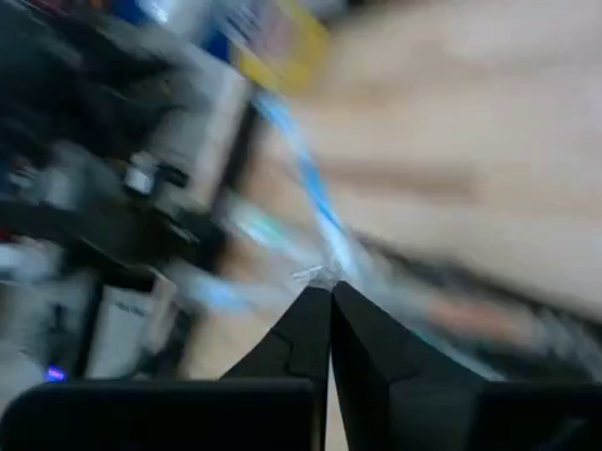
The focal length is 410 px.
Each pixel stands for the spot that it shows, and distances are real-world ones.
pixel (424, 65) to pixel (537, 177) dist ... 177 millimeters
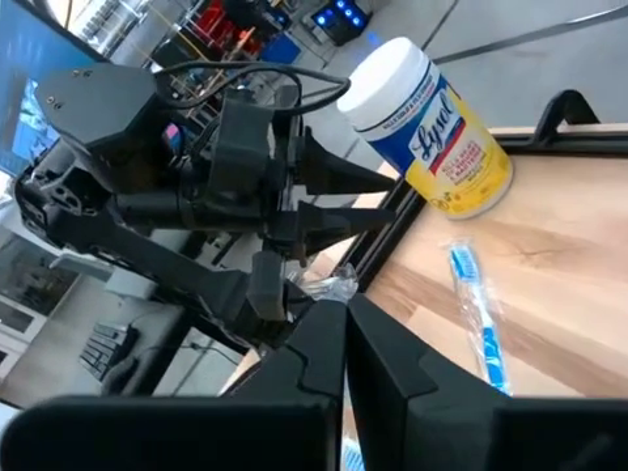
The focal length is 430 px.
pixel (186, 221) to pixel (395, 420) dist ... 272 millimeters
